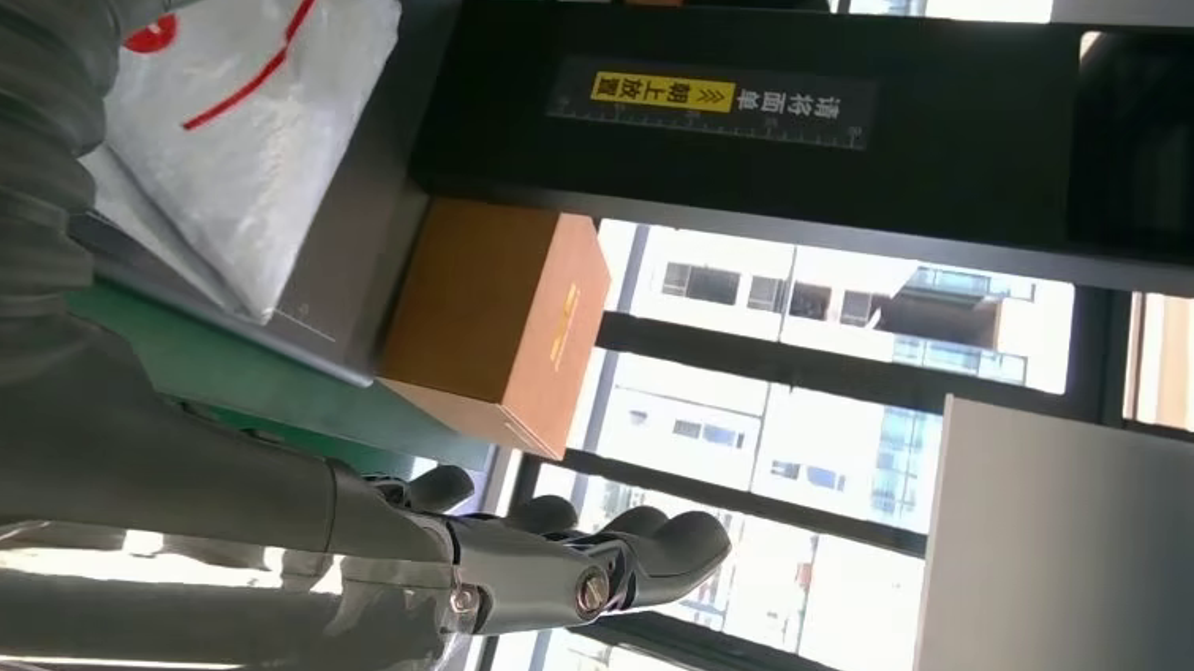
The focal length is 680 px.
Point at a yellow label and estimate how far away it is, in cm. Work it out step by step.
Location: (617, 87)
Edge pixels: (593, 85), (733, 98)
Size in the image = sqrt((733 - 593)^2 + (98 - 85)^2) = 141 px
Real size: about 9.2 cm
Distance = focal length * real size / size in the image = 680 * 9.2 / 141 = 44.4 cm
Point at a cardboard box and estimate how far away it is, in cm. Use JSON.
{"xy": [497, 320], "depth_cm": 50.2}
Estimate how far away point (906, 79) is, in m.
0.406
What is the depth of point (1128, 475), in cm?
182.1
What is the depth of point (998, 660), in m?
1.744
